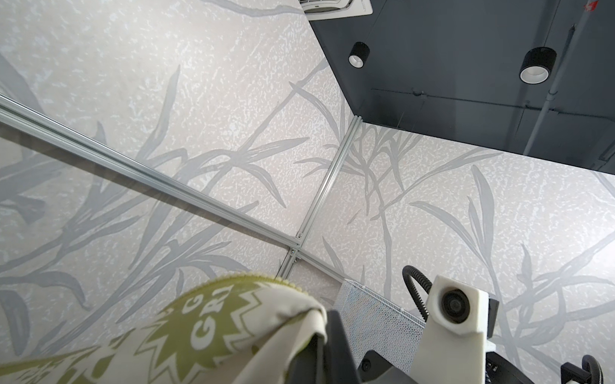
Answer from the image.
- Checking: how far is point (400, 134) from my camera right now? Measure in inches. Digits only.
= 38.1
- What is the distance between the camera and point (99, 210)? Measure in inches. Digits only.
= 19.6
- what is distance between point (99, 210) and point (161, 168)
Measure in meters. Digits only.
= 0.124
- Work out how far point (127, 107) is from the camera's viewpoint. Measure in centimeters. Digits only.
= 47.9
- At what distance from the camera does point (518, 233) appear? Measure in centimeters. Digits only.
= 69.1
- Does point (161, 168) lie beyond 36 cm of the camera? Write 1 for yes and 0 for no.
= 1
